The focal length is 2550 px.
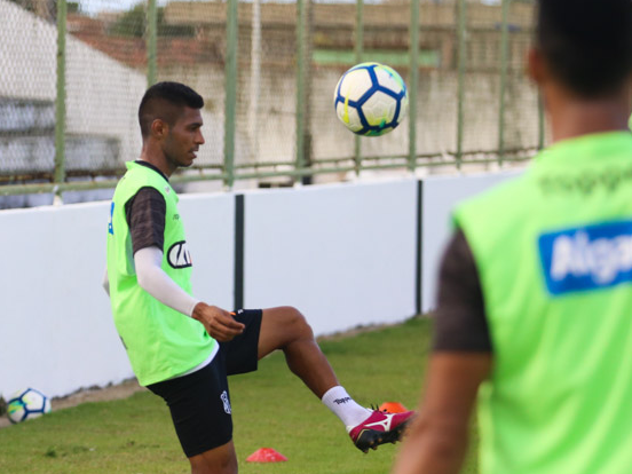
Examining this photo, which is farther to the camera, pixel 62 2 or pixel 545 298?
pixel 62 2

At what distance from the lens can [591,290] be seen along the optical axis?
13.4ft

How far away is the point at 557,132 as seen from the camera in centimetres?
435

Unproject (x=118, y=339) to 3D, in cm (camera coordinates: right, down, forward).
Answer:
(-159, 83, 2050)

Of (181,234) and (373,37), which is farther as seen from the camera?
(373,37)

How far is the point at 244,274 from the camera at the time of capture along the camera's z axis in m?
23.4

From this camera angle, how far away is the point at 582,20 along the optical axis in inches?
165

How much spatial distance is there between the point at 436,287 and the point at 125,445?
486 inches

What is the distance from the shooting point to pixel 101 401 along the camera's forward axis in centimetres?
1928

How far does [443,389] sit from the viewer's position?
13.6 ft

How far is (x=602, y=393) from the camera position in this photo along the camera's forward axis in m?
4.13

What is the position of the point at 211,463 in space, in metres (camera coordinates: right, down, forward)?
(-0.41, 0.88, 9.91)

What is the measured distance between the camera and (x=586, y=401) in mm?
4126

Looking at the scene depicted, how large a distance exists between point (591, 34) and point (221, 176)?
62.9ft

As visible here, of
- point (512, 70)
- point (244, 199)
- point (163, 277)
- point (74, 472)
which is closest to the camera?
point (163, 277)

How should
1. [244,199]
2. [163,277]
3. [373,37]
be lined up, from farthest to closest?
1. [373,37]
2. [244,199]
3. [163,277]

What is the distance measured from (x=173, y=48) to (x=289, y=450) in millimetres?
6883

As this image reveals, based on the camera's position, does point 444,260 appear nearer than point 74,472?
Yes

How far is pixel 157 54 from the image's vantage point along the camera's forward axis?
21.8m

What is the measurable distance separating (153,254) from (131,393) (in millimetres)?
10568

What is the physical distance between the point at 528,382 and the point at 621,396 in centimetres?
15

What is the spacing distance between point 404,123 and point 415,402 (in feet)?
37.4

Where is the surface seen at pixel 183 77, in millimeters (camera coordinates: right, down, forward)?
(-1164, -1406, 22415)
